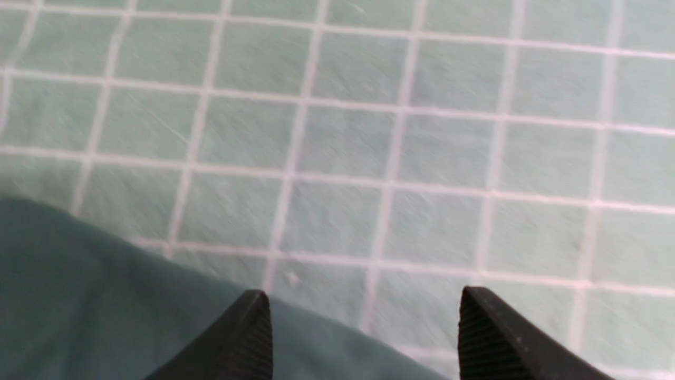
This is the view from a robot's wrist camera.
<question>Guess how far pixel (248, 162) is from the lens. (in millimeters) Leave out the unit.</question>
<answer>215</answer>
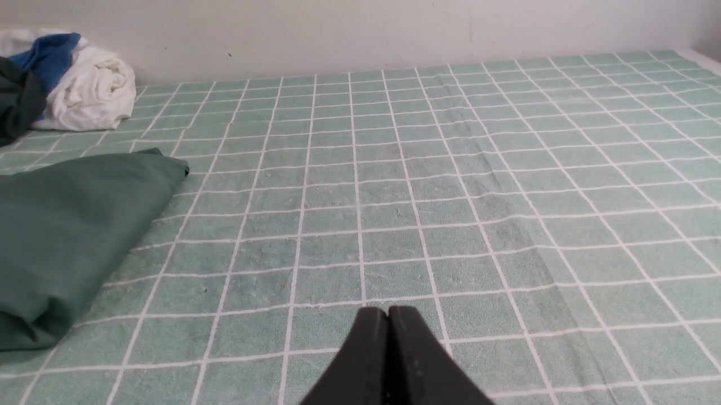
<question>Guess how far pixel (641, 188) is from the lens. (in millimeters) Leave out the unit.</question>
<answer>443</answer>
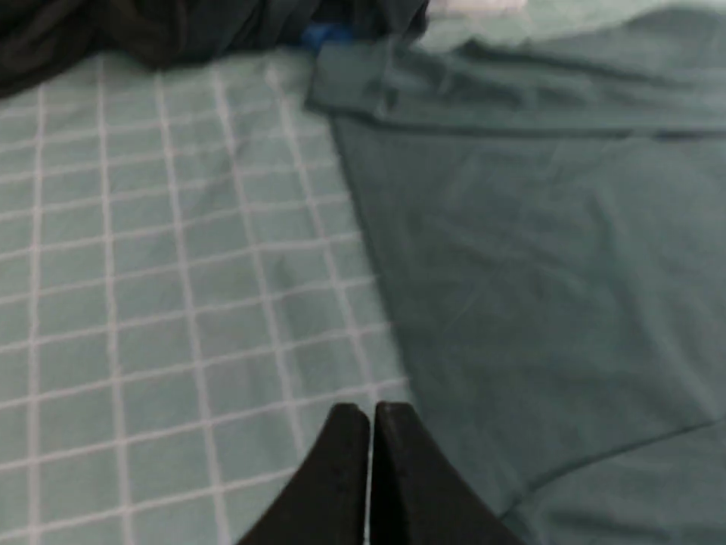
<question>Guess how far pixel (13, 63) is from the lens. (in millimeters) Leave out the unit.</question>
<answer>549</answer>
